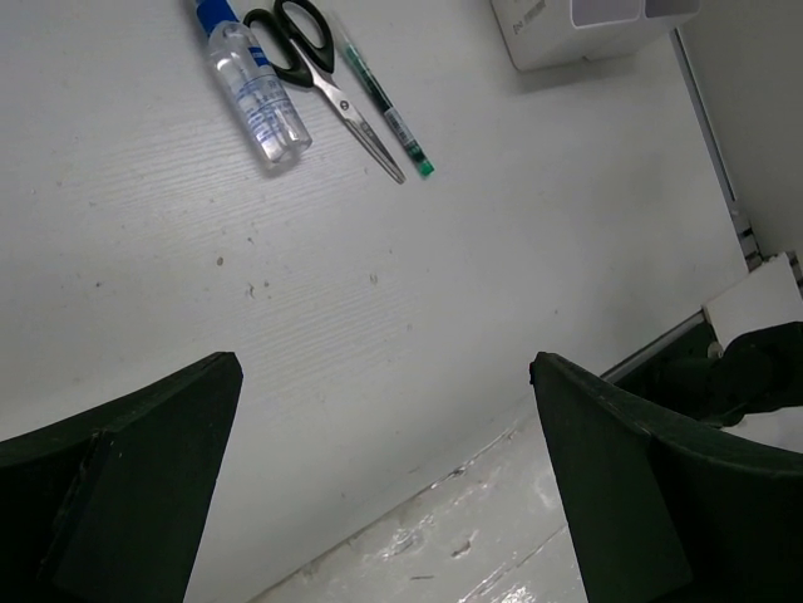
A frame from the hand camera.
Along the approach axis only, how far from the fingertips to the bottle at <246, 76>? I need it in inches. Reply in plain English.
Along the gripper's pointing direction, the bottle at <246, 76> lies ahead of the fingertips by 9.1 in.
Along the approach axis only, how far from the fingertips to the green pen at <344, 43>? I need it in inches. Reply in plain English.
Along the gripper's pointing direction, the green pen at <344, 43> lies ahead of the fingertips by 12.2 in.
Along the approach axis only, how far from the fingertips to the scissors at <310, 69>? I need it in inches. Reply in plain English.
Along the gripper's pointing direction, the scissors at <310, 69> lies ahead of the fingertips by 10.9 in.
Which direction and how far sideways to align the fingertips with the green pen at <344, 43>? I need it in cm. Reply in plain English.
The side-to-side move that centers the gripper on the green pen at <344, 43> is 3.9 cm to the left.
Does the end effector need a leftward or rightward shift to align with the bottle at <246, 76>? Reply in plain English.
In the photo, the bottle at <246, 76> is found to the left of the gripper.
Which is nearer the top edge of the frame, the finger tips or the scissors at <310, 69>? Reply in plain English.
The scissors at <310, 69> is nearer the top of the frame than the finger tips.
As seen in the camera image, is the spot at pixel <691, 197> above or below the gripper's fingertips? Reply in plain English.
The spot at pixel <691, 197> appears above the gripper's fingertips in the camera image.
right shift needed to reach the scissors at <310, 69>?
nope
